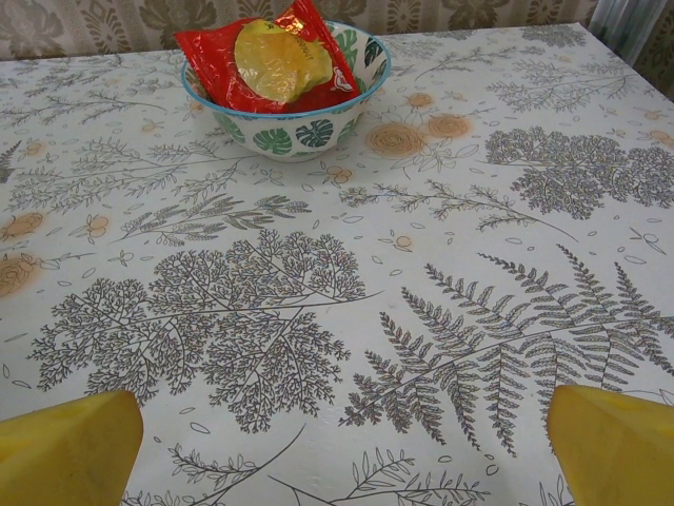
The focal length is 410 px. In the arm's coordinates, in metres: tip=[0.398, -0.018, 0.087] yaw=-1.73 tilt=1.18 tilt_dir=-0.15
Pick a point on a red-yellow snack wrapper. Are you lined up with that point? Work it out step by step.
Red-yellow snack wrapper: at (256, 65)
Going straight down, the gripper lands at: (350, 487)
Gap right in the picture ≈ -0.047 m
Gap up in the picture ≈ 0.207 m
Picture right, in the arm's axes = (cos(yaw), sin(yaw)) = (cos(-1.73), sin(-1.73)) = (-0.159, -0.987)
Picture up, in the arm's axes = (-sin(yaw), cos(yaw)) = (0.987, -0.159)
Move = gap right × picture right + gap up × picture up = -0.047 × (-0.159, -0.987) + 0.207 × (0.987, -0.159) = (0.212, 0.013) m
Target = tip + move = (0.398, -0.018) + (0.212, 0.013) = (0.610, -0.005) m
Distance to move = √(0.212² + 0.013²) = 0.212 m
Lined up (within 0.02 m)? 0.212 ≥ 0.02, so no
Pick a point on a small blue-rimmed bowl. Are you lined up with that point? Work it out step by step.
Small blue-rimmed bowl: at (286, 137)
Going straight down, the gripper lands at: (350, 487)
Gap right in the picture ≈ -0.029 m
Gap up in the picture ≈ 0.161 m
Picture right, in the arm's axes = (cos(yaw), sin(yaw)) = (cos(-1.73), sin(-1.73)) = (-0.159, -0.987)
Picture up, in the arm's axes = (-sin(yaw), cos(yaw)) = (0.987, -0.159)
Move = gap right × picture right + gap up × picture up = -0.029 × (-0.159, -0.987) + 0.161 × (0.987, -0.159) = (0.164, 0.003) m
Target = tip + move = (0.398, -0.018) + (0.164, 0.003) = (0.562, -0.015) m
Distance to move = √(0.164² + 0.003²) = 0.164 m
Lined up (within 0.02 m)? 0.164 ≥ 0.02, so no
